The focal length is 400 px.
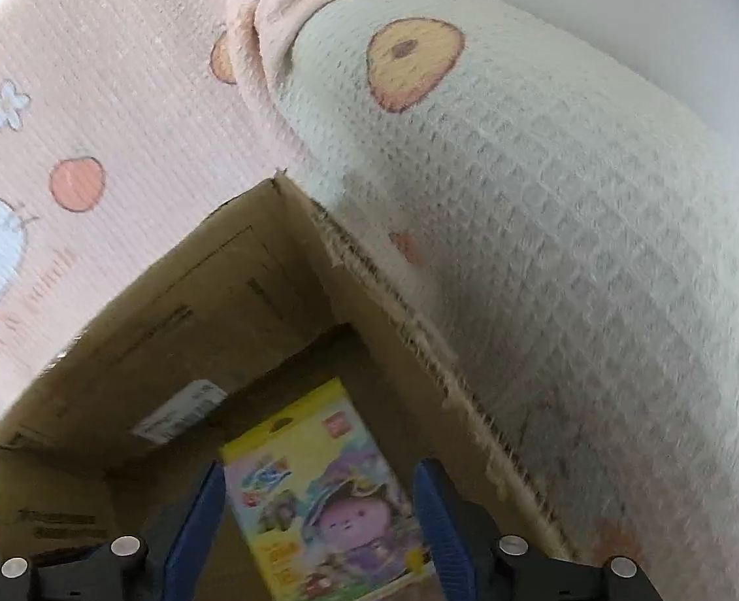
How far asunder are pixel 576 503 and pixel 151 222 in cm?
43.7

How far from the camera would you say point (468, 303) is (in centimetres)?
19.1

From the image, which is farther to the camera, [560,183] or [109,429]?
[109,429]

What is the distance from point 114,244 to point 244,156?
0.171 metres

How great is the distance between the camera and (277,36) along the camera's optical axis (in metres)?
0.230

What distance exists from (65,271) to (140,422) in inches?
9.42

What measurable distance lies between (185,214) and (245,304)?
0.209 metres

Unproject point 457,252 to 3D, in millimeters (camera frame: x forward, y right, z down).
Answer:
(180, 40, -22)

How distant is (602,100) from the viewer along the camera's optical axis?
11.0 cm

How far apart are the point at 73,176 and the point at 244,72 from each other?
0.688ft

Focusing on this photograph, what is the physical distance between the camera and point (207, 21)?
0.959 ft

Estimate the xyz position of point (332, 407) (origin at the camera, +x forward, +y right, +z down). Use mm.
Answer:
(288, -26, 78)

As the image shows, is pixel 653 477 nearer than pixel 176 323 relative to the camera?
Yes

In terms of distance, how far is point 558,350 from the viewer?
13.1cm

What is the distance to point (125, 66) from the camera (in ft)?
0.940

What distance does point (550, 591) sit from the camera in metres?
0.057

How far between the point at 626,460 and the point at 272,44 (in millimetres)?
302

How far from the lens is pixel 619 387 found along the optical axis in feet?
0.342

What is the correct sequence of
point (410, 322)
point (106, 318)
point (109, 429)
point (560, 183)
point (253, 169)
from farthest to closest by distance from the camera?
point (253, 169)
point (109, 429)
point (106, 318)
point (410, 322)
point (560, 183)

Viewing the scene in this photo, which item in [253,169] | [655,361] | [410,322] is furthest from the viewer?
[253,169]

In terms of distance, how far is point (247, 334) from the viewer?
0.860 feet

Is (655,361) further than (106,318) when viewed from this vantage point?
No

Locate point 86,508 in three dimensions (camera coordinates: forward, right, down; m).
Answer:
(0.242, -0.235, 0.168)
